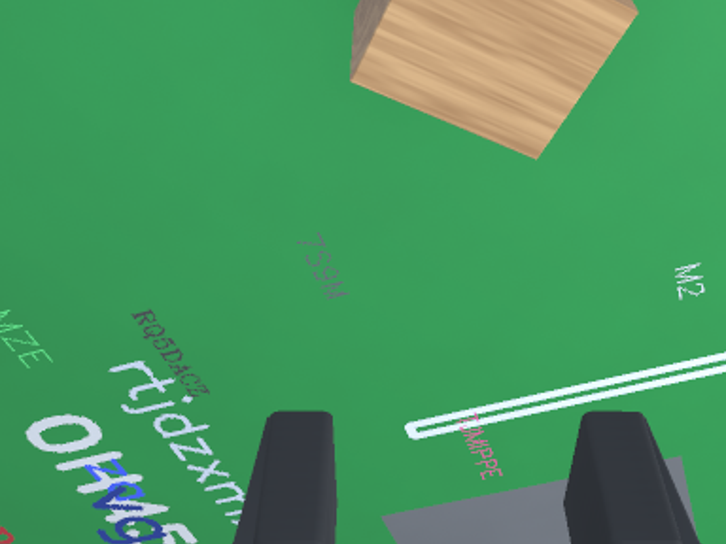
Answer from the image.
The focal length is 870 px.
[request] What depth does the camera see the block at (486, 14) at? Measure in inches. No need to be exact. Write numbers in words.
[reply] Seven inches.
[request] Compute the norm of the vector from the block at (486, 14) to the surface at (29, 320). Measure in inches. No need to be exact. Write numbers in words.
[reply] Eight inches.
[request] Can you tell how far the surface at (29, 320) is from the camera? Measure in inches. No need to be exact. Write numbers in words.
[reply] Twelve inches.
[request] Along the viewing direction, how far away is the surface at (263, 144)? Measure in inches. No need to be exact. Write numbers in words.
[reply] Ten inches.
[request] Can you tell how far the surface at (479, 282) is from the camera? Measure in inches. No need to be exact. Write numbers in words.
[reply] Eleven inches.
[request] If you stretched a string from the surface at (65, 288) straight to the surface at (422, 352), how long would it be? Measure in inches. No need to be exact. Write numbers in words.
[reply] Five inches.
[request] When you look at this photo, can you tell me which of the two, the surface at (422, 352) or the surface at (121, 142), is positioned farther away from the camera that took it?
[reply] The surface at (422, 352).
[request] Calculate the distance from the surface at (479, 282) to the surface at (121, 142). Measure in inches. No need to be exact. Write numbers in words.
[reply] Five inches.
